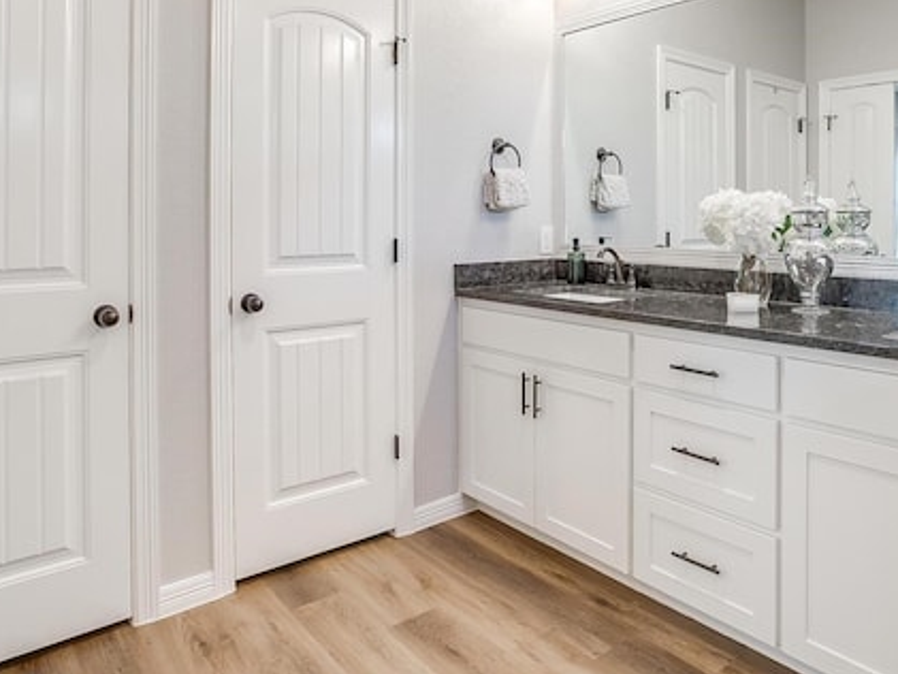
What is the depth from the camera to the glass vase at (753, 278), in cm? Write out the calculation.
Opposite edges: (759, 255), (759, 309)
Actual span across the view ≈ 16.9 cm
Span in pixels = 309 − 255 = 54 px
Focal length ≈ 720 px
Distance = focal length × actual span ÷ span in pixels = 720 × 16.9 ÷ 54 = 225.3 cm
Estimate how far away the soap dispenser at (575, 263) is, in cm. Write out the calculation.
Opposite edges: (576, 237), (575, 284)
Actual span across the view ≈ 19.9 cm
Span in pixels = √((576 − 575)² + (284 − 237)²) = 47 px
Distance = focal length × actual span ÷ span in pixels = 720 × 19.9 ÷ 47 = 304.9 cm
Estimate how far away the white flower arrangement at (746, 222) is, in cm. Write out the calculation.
Opposite edges: (699, 213), (790, 213)
Actual span across the view ≈ 28.2 cm
Span in pixels = 790 − 699 = 91 px
Distance = focal length × actual span ÷ span in pixels = 720 × 28.2 ÷ 91 = 223.1 cm
